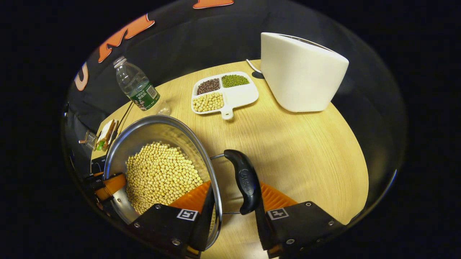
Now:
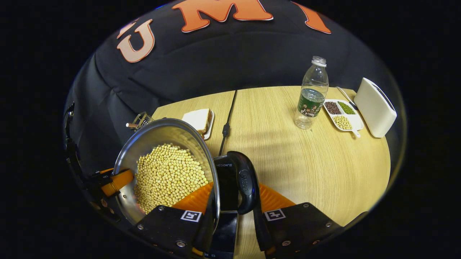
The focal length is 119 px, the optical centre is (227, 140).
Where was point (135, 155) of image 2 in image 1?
[124, 155]
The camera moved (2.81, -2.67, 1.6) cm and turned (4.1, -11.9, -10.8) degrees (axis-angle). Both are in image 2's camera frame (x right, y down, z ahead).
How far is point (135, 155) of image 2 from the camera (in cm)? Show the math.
Same point in image 1: (124, 155)
Lens distortion: too large to triangulate
Depth ≈ 21.9 cm
